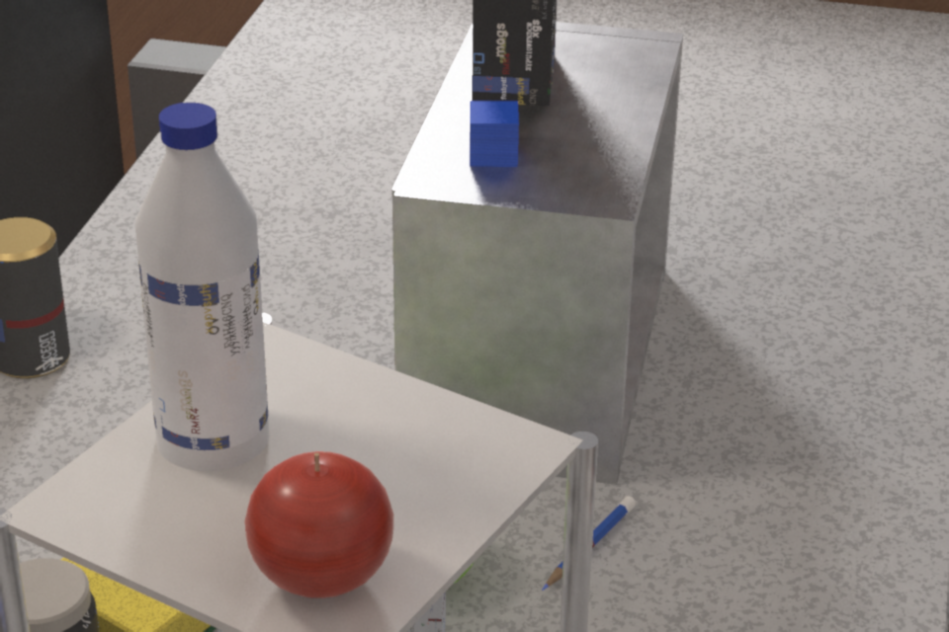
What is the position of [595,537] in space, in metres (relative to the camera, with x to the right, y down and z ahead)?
(0.090, 0.165, 1.453)

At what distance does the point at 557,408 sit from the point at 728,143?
59.2 cm

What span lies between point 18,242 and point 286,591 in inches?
25.32

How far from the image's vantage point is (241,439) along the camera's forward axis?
1.116 meters

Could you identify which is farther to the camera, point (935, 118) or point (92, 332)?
point (935, 118)

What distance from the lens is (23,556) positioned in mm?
1442

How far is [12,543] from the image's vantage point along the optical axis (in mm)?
1086

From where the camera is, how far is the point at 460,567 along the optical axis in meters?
1.051

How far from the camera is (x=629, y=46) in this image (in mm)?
1633

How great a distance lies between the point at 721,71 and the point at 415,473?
111.7cm

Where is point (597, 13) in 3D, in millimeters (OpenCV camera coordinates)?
(142, -350, 2258)

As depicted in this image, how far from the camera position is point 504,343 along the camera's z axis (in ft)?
4.820

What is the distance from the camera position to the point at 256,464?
1125 millimetres

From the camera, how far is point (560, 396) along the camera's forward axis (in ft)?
4.874

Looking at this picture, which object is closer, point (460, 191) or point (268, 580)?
point (268, 580)

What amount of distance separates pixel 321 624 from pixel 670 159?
31.18 inches

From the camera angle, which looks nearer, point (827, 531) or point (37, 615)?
point (37, 615)
